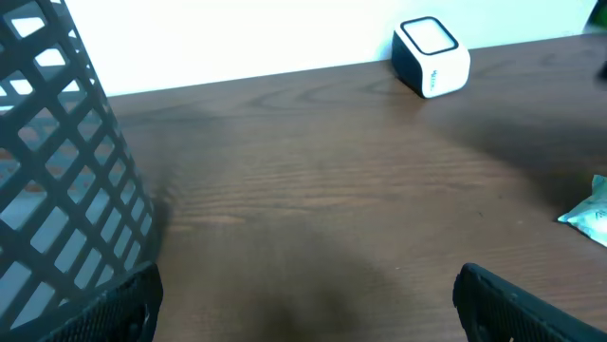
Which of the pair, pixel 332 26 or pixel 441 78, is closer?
pixel 441 78

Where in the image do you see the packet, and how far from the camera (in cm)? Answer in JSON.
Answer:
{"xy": [592, 214], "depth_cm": 29.6}

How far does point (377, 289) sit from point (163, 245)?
0.228 metres

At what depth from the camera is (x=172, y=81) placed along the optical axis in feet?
1.894

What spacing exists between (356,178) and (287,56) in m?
0.307

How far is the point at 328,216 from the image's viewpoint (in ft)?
1.130

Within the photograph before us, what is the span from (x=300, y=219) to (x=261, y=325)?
0.115m

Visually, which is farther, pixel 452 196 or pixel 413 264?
pixel 452 196

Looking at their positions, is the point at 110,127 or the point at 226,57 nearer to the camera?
the point at 110,127

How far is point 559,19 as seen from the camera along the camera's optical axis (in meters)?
0.587

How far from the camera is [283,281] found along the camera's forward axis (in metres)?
0.293

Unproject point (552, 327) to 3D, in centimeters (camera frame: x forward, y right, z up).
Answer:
(5.8, 4.7, -3.0)

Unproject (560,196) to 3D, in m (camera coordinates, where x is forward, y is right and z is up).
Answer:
(0.338, 0.280, -0.028)

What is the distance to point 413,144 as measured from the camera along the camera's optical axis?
0.417 metres

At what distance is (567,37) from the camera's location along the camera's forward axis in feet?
1.979

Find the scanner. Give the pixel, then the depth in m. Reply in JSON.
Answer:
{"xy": [432, 57], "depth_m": 0.448}

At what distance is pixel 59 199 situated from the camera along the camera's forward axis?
0.182 metres

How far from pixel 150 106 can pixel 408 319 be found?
519 millimetres

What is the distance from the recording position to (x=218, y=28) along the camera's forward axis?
1.717ft
